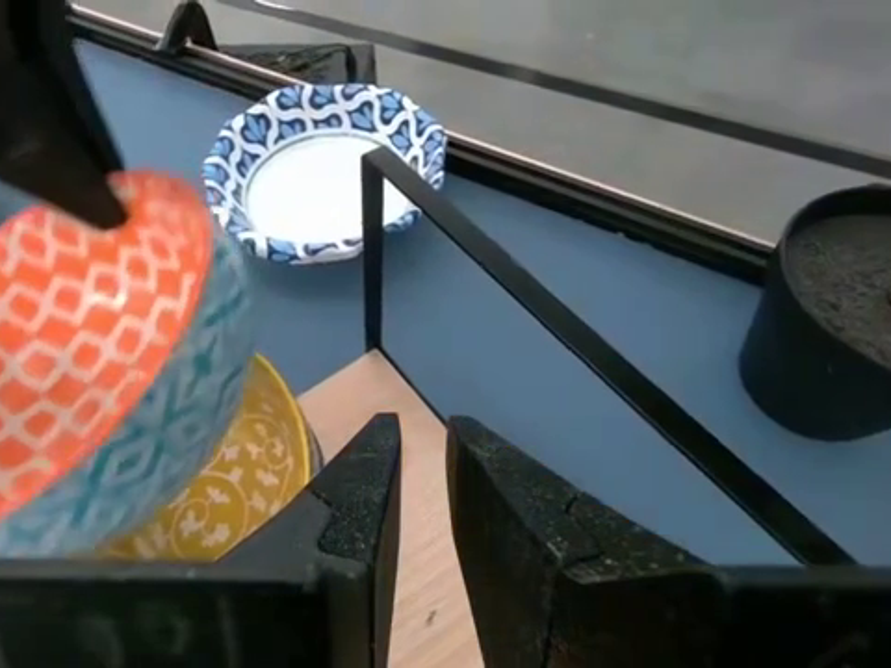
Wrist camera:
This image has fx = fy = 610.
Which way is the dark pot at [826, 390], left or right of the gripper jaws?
Right

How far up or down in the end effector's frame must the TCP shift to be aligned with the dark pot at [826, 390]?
Down by 3 in

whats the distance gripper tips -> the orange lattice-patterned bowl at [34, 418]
6 in

